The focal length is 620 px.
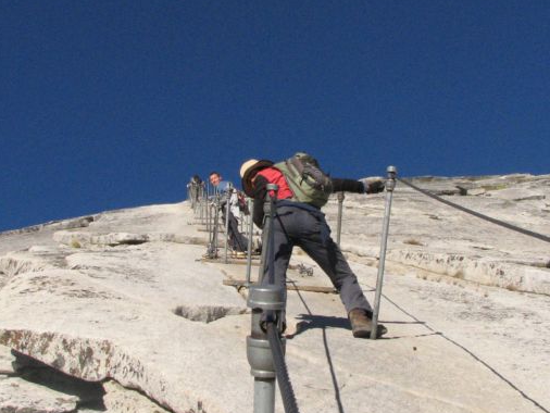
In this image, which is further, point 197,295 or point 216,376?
point 197,295

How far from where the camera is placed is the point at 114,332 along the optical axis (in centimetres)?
546

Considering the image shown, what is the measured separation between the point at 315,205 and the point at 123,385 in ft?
7.59

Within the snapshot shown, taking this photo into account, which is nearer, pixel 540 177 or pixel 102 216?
pixel 102 216

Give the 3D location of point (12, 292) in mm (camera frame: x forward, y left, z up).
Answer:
(6952, 2867, -941)

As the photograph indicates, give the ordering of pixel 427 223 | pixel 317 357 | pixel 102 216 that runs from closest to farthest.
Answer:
pixel 317 357, pixel 427 223, pixel 102 216

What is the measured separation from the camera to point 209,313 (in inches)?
263

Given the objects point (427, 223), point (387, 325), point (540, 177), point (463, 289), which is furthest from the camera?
point (540, 177)

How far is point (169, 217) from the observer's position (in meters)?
21.3

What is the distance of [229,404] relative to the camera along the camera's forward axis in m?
3.97

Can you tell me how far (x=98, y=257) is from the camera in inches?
375

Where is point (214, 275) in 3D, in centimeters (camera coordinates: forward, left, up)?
(895, 86, -99)

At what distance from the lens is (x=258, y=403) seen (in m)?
1.96

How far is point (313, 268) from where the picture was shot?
10.5m

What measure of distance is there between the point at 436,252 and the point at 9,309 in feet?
21.6

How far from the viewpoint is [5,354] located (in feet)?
22.5

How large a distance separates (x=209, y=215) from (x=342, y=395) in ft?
38.8

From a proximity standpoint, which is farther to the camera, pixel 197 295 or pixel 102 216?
pixel 102 216

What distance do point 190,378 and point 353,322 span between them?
1.91 m

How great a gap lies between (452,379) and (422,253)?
18.8ft

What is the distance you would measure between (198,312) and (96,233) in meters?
9.85

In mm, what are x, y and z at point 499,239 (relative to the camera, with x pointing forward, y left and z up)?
(12543, -4641, -689)

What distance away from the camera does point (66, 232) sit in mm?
16398
